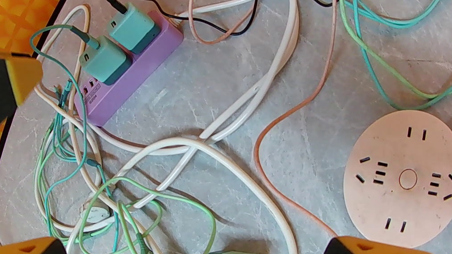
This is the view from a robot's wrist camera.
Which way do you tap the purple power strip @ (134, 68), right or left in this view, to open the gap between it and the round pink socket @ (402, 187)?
Left.
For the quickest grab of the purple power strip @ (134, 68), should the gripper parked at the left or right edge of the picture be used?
Left.
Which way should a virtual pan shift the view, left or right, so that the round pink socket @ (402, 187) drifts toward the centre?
Right.
